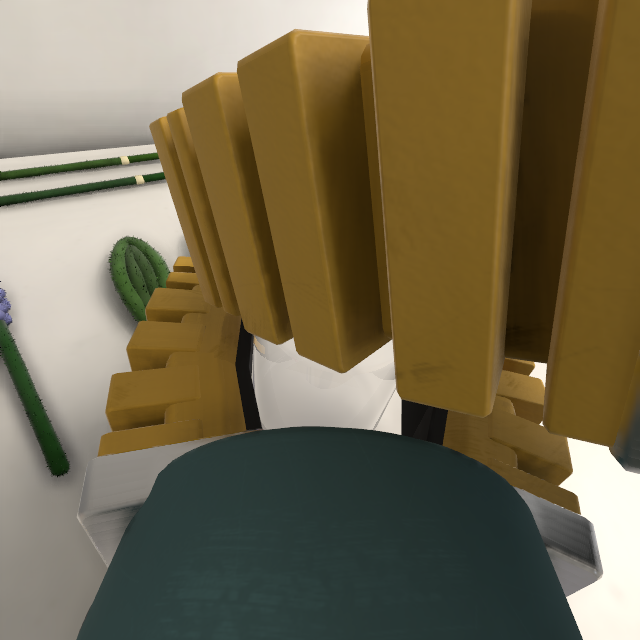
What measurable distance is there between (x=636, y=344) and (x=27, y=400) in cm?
16.7

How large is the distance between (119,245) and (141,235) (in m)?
0.030

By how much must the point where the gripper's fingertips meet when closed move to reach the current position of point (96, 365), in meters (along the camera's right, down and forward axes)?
(-0.101, 0.018, 0.034)

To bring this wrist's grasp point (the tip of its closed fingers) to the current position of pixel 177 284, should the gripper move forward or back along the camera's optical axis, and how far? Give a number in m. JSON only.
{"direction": "back", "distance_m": 0.022}

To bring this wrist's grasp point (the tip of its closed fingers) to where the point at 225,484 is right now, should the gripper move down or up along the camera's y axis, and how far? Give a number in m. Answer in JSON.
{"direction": "down", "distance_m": 0.018}

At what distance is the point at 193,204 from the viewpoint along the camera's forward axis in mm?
58

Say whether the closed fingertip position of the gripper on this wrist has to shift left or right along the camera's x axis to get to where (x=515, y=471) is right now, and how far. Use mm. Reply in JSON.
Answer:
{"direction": "right", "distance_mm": 30}

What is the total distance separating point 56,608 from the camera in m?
0.097

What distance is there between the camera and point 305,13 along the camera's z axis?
1.104 ft

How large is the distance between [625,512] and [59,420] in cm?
22.0

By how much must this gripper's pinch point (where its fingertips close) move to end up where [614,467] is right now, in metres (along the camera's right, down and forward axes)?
(0.121, 0.061, 0.034)

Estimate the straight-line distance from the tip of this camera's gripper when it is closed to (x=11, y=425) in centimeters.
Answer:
12.4

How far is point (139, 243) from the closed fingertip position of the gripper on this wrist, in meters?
0.137

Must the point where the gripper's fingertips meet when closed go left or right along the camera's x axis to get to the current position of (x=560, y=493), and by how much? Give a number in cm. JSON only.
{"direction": "right", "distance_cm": 3.7}

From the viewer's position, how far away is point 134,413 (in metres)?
0.064

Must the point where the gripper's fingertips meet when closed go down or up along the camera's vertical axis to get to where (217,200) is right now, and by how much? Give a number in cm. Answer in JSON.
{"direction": "up", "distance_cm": 1.8}

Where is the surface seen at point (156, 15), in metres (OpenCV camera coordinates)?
(-0.127, -0.236, 0.275)

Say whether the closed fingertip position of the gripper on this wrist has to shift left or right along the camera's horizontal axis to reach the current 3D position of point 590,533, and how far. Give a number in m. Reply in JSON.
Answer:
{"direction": "right", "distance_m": 0.037}

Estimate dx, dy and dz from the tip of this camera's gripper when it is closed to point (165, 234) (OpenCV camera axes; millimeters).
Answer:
(-103, -56, 106)

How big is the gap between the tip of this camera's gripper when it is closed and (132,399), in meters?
0.068
